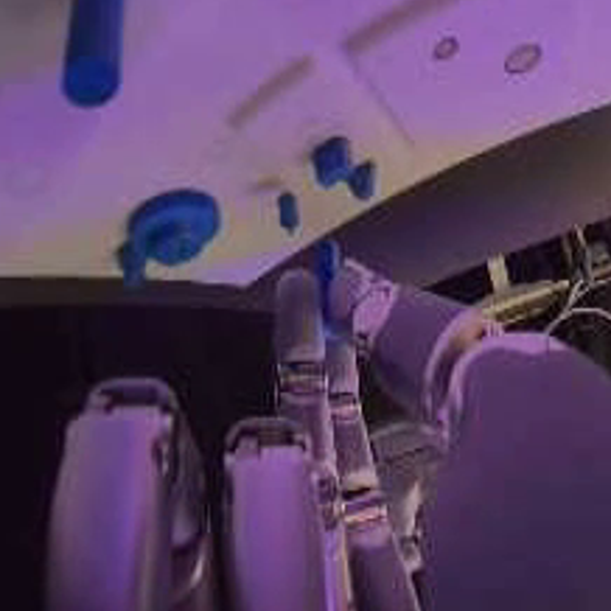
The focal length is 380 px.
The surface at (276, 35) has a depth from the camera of 0.16 m.
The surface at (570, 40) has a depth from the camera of 0.17 m.
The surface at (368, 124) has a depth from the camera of 0.22 m.
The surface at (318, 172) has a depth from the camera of 0.23 m.
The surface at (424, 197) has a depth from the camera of 0.36 m.
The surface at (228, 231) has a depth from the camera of 0.31 m.
